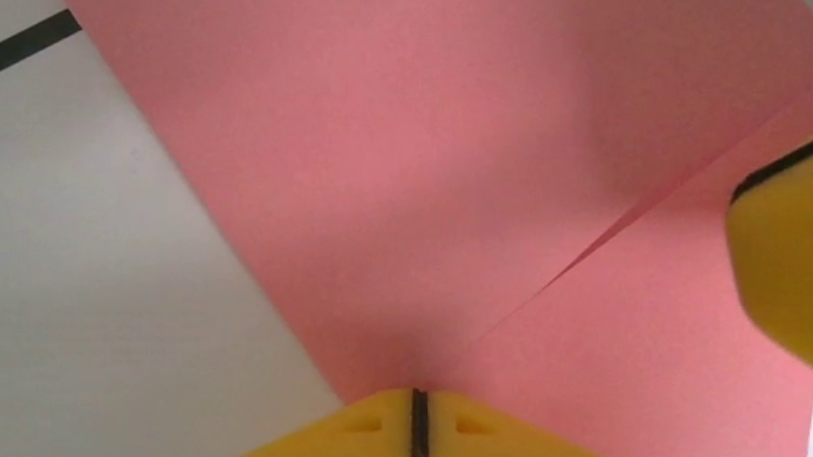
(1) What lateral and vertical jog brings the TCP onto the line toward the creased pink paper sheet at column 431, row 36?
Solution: You point straight at the creased pink paper sheet at column 431, row 36 after moving 0.1cm to the right and 5.0cm up.
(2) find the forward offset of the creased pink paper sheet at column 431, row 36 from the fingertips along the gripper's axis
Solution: In the pointing direction, the distance still to close between the jaws and the creased pink paper sheet at column 431, row 36 is 3.0cm.
